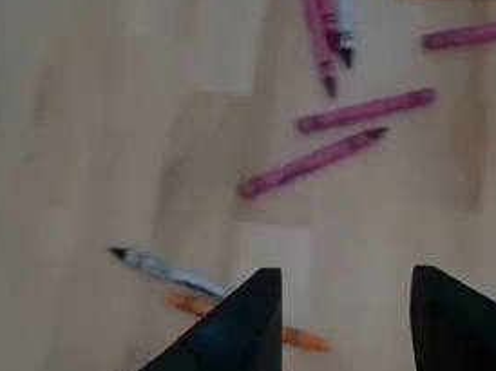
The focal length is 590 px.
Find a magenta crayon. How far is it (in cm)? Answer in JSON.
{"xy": [339, 151], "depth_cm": 34.3}
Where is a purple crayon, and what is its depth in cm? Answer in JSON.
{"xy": [419, 98], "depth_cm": 35.0}
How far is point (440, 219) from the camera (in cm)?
33.1
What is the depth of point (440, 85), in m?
0.355
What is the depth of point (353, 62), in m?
0.363
